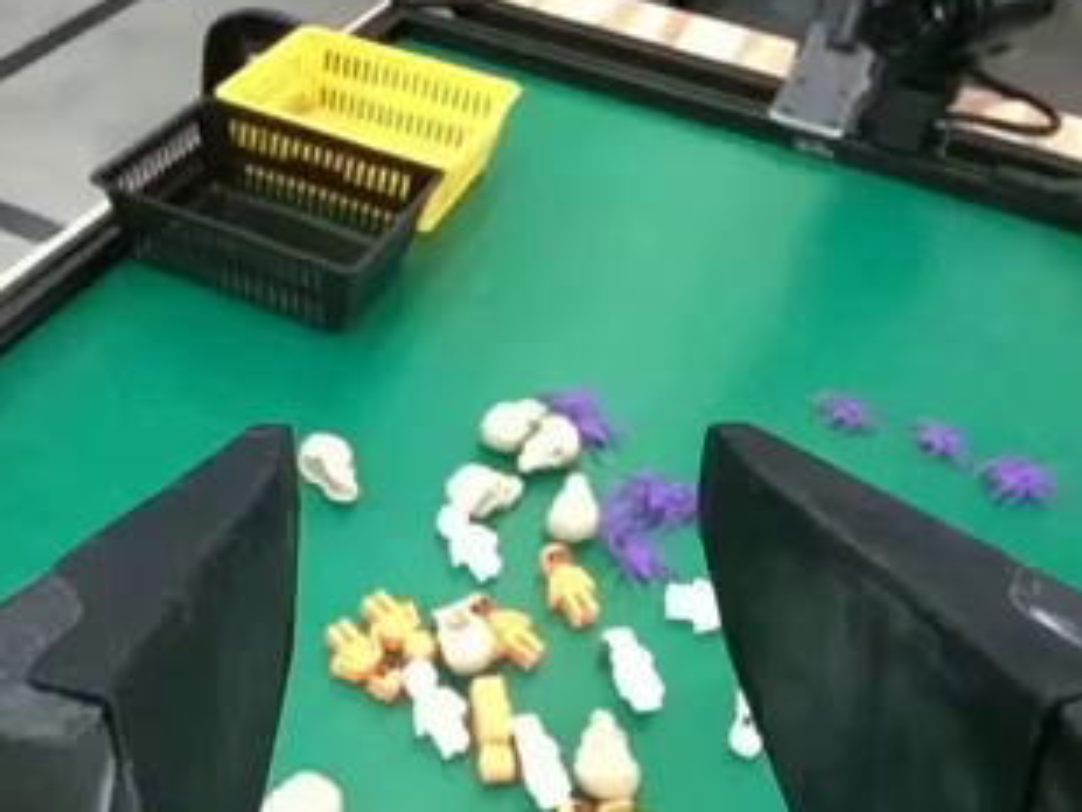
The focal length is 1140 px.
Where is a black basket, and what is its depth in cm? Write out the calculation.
Position in the image: (281, 208)
Opposite edges: (108, 161), (398, 255)
Size in the image = sqrt((398 - 108)^2 + (255 - 161)^2) = 305 px
True size ≈ 15.7 cm
Distance from the camera = focal length * true size / size in the image = 1140 * 15.7 / 305 = 58.7 cm
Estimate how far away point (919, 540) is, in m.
0.079
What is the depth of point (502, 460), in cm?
50.3
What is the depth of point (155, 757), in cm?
6.5
